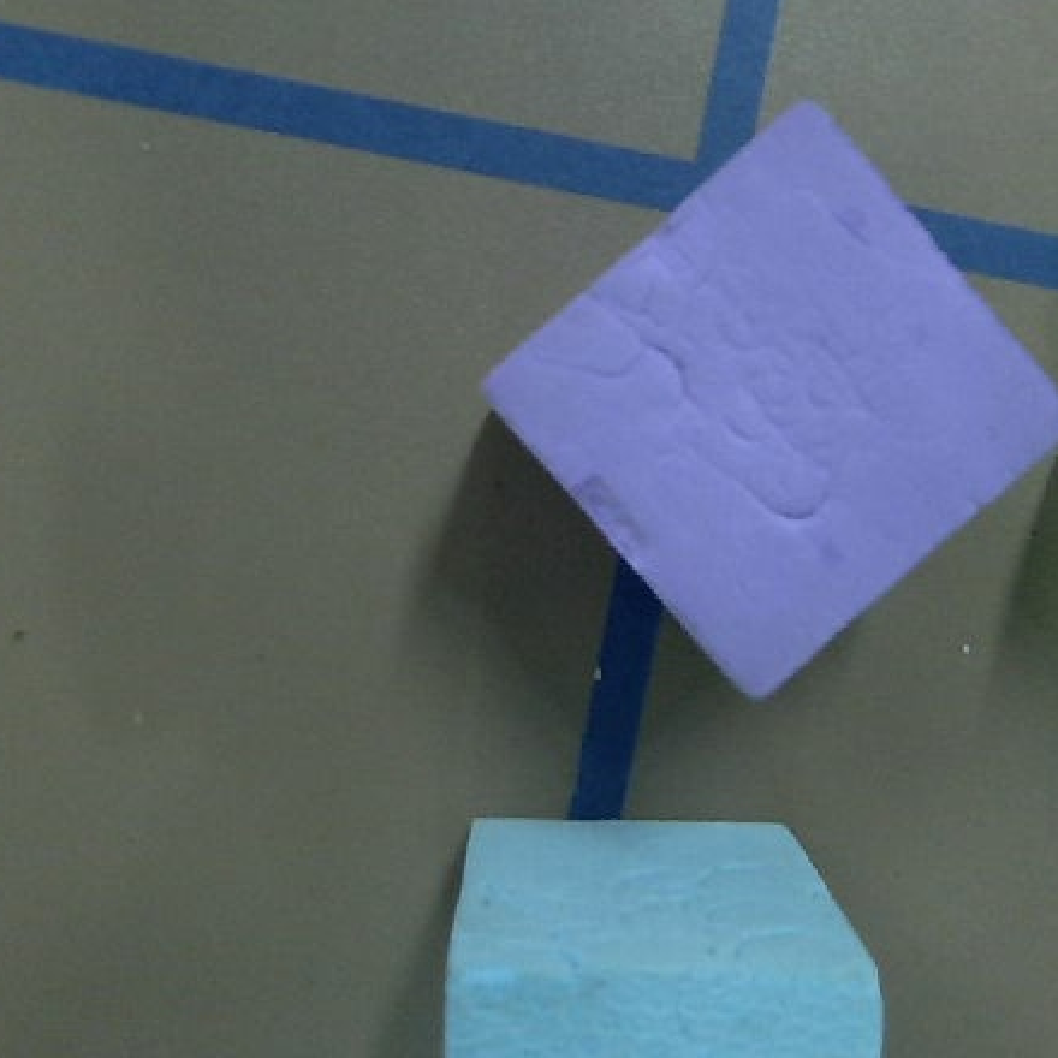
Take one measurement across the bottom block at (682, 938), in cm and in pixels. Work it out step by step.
Real size ≈ 5.8 cm
Opposite edges: (453, 938), (857, 938)
Size in the image = 857 - 453 = 404 px
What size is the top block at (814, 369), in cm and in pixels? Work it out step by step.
Real size ≈ 6.0 cm
Opposite edges: (613, 546), (943, 258)
Size in the image = √((943 - 613)² + (546 - 258)²) = 438 px
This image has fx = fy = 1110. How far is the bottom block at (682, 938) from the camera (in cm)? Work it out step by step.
Depth = focal length × real size / size in the image = 1110 × 5.8 / 404 = 15.9 cm
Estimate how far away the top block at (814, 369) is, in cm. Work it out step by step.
Depth = focal length × real size / size in the image = 1110 × 6.0 / 438 = 15.2 cm
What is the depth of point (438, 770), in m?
0.208
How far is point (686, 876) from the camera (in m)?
0.181
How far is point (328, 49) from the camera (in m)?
0.205
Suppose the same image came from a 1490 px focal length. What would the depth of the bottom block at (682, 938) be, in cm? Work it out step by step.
Depth = focal length × real size / size in the image = 1490 × 5.8 / 404 = 21.4 cm
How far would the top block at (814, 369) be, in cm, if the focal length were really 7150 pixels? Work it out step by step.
Depth = focal length × real size / size in the image = 7150 × 6.0 / 438 = 97.9 cm
